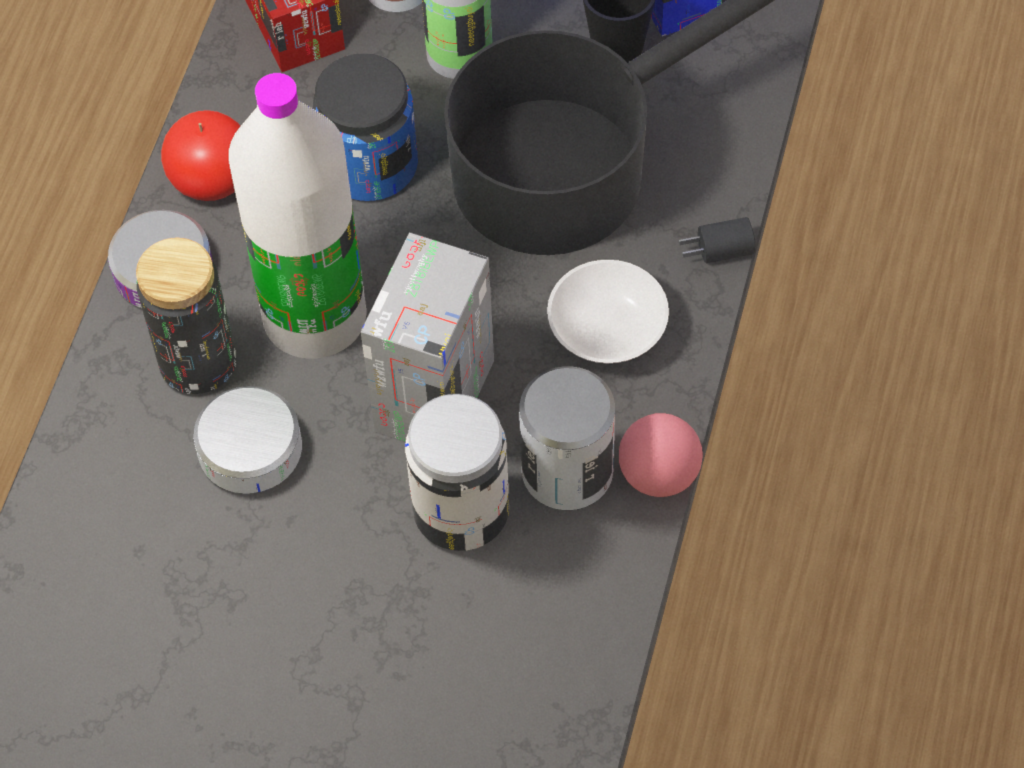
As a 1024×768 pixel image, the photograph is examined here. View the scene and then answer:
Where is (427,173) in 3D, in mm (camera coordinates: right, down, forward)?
(-74, -184, 2120)

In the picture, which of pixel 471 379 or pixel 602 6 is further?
pixel 602 6

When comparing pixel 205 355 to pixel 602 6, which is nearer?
pixel 205 355

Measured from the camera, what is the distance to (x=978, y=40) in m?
3.324

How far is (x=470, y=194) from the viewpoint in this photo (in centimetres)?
204.6

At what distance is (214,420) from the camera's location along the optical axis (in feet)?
6.429

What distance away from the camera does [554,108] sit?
2148 millimetres

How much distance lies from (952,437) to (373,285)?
46.04 inches

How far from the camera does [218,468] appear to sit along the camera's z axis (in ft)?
6.362

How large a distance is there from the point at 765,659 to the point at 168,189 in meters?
1.081

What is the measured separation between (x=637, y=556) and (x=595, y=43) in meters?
0.450

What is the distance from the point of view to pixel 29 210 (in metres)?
3.215

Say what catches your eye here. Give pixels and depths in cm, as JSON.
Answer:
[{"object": "can", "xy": [248, 439], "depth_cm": 195.0}, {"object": "charger", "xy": [723, 240], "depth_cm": 204.6}]

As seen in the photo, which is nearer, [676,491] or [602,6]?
[676,491]

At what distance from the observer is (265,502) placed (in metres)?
1.961

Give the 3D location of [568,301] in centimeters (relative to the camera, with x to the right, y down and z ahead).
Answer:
(4.7, -6.9, 203.6)

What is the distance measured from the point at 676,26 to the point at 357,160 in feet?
1.107

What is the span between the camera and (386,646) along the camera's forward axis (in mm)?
1895
